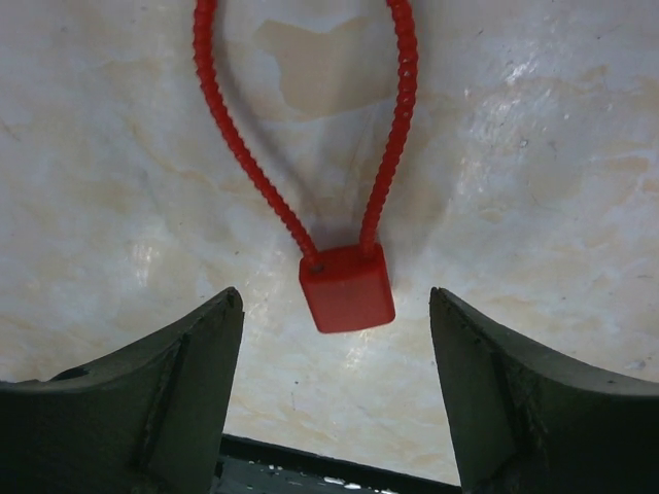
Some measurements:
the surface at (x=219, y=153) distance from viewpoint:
14.3 cm
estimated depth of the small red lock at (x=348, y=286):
15.1 cm
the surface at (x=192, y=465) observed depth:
9.9 cm
